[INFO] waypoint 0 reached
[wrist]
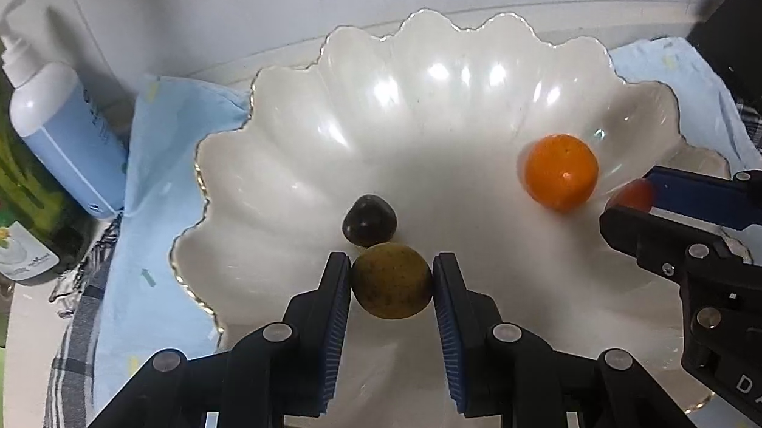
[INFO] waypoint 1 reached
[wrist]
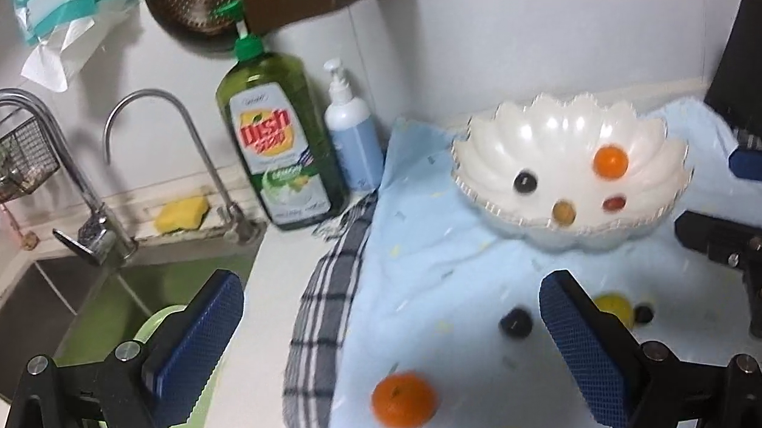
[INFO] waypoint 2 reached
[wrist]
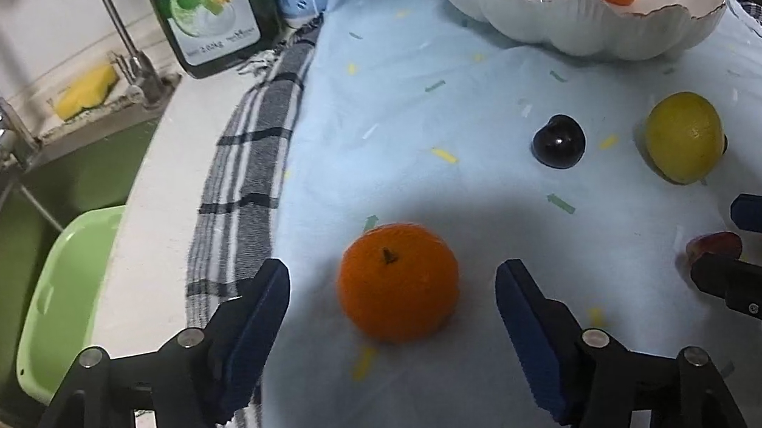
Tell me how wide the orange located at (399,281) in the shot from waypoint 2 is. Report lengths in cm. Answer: 4.4
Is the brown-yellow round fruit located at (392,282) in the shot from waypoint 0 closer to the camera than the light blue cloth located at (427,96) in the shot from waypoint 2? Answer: yes
